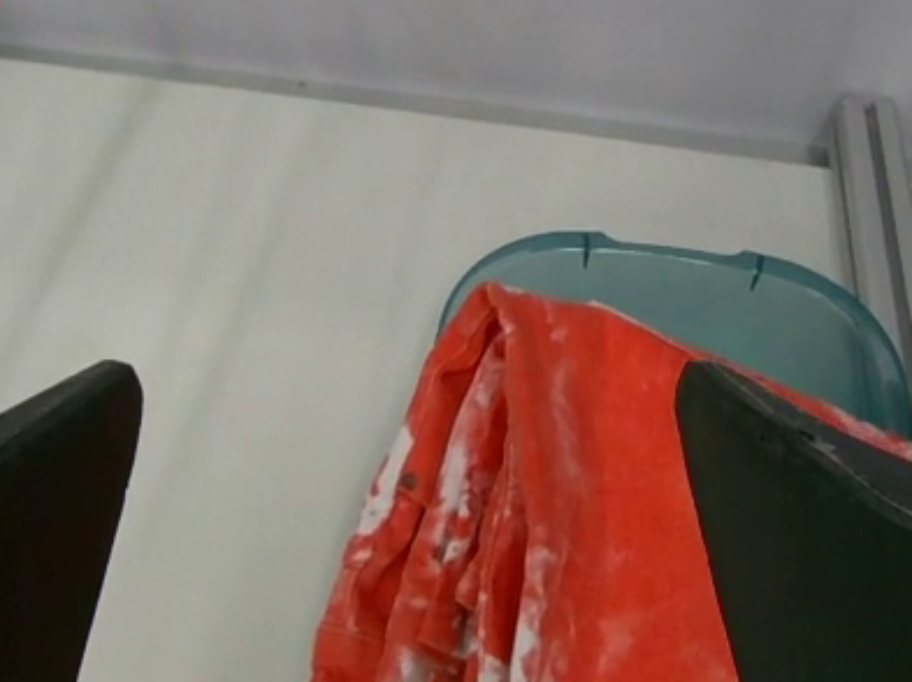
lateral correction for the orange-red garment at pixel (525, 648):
right
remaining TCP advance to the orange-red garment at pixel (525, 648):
22 millimetres
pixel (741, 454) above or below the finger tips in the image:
below
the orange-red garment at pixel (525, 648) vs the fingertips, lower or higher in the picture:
lower
